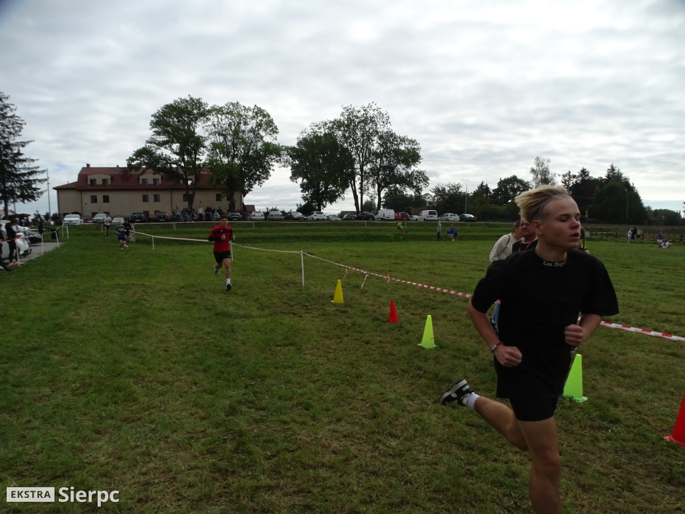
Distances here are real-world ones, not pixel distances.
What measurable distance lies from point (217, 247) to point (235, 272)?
2899 mm

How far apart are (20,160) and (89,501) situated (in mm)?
60485

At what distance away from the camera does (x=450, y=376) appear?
518 cm

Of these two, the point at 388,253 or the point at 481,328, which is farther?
the point at 388,253

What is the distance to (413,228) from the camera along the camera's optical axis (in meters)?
43.4

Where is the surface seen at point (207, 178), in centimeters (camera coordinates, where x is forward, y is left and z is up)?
(7300, 2515, 1459)

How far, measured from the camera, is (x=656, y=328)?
303 inches

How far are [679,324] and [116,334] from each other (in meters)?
10.9

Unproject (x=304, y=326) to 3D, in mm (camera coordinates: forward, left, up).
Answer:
(7395, 711, -1315)

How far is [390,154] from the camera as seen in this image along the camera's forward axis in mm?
64625

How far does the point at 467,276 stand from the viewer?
13.6 meters

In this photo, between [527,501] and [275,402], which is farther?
[275,402]

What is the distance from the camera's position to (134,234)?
27.6 meters

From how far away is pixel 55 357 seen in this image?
5.64 m

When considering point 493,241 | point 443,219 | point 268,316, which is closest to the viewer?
point 268,316

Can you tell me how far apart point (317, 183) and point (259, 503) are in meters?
66.5

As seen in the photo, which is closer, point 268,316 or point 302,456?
point 302,456

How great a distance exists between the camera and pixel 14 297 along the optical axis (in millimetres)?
9383

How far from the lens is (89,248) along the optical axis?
72.0 ft

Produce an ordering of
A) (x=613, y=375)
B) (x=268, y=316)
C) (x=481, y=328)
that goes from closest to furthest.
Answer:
(x=481, y=328)
(x=613, y=375)
(x=268, y=316)

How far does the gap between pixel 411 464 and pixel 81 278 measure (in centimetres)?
1245

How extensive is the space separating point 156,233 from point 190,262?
1795 centimetres

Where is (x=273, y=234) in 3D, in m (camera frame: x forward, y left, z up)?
(33.16, 5.78, 1.89)
